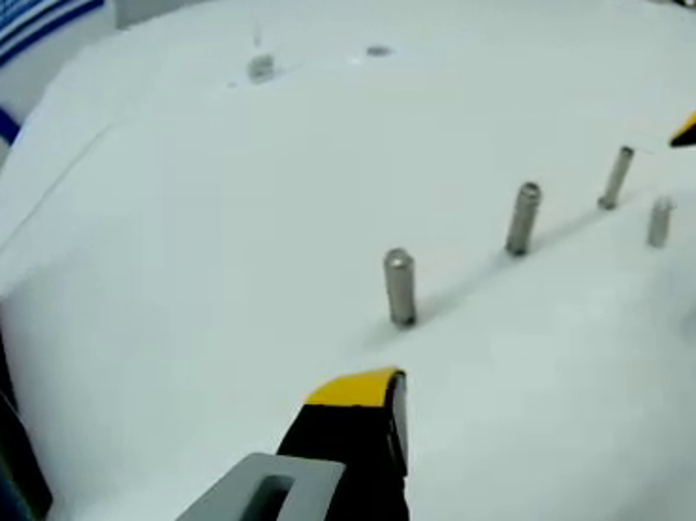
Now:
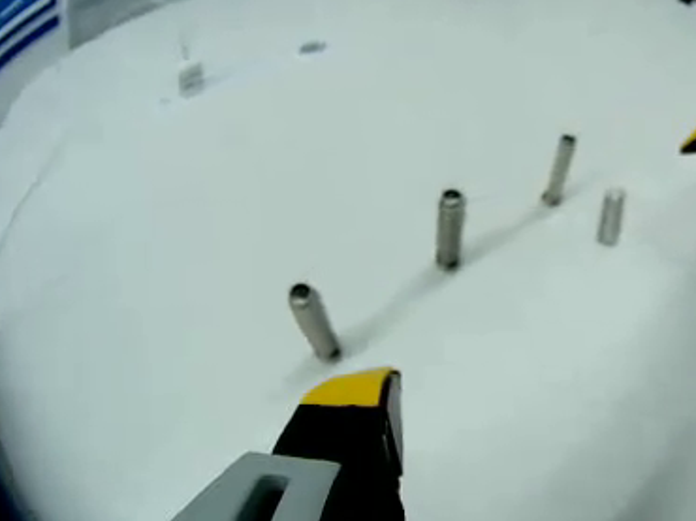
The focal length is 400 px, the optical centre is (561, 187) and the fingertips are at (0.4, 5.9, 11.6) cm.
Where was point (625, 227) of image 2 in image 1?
[672, 232]
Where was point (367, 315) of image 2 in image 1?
[442, 288]
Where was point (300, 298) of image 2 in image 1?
[396, 259]
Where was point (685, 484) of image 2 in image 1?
[695, 485]
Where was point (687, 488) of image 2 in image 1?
out of view
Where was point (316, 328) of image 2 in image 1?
[402, 292]
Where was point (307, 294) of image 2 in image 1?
[403, 257]
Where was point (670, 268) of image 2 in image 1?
out of view
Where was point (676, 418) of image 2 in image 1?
out of view
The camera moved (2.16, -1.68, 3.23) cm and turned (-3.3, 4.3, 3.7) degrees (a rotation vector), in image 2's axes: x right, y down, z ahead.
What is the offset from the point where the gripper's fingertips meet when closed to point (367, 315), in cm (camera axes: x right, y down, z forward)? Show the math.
In image 1: (442, 288)
Lens distortion: too large to triangulate
Estimated depth ~ 20.1 cm
Right of the camera ~ -11.0 cm
Down from the camera ~ 7.3 cm
From the fingertips = (right, down, depth) - fingertips = (-11.0, 7.3, 20.1) - (0.4, 5.9, 11.6) = (-11.4, 1.4, 8.5) cm
Between the fingers? no
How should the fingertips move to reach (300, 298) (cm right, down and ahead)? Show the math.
In image 1: (396, 259)
Lens distortion: too large to triangulate
Estimated depth ~ 14.0 cm
Right of the camera ~ -11.2 cm
Down from the camera ~ 4.7 cm
From the fingertips = (right, down, depth) - fingertips = (-11.2, 4.7, 14.0) - (0.4, 5.9, 11.6) = (-11.6, -1.2, 2.4) cm
Between the fingers? no
